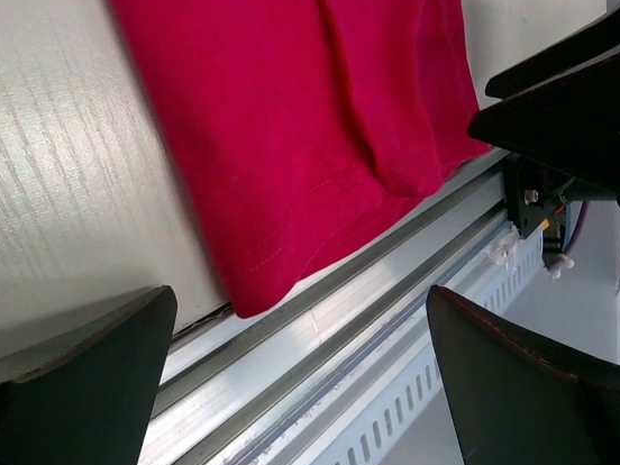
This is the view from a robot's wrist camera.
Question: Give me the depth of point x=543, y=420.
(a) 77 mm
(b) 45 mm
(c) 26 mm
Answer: (a)

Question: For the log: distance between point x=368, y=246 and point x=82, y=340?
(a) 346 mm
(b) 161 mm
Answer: (b)

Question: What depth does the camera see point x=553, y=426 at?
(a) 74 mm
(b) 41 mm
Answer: (a)

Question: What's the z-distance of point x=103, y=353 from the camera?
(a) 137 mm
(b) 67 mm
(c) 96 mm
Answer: (c)

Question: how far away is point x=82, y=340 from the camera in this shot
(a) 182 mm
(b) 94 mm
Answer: (b)

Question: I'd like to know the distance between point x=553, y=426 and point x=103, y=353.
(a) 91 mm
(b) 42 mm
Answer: (a)

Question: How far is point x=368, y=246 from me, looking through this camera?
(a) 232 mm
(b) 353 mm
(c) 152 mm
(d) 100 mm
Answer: (a)

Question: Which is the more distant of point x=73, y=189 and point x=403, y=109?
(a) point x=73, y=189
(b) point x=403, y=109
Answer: (b)

